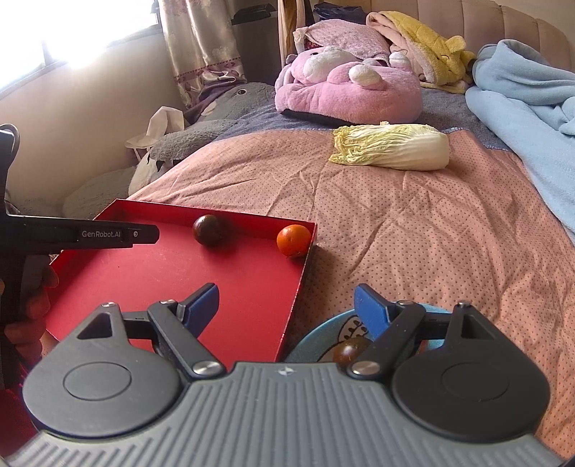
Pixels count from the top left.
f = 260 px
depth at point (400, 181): 38 cm.
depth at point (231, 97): 123 cm.
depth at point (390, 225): 33 cm.
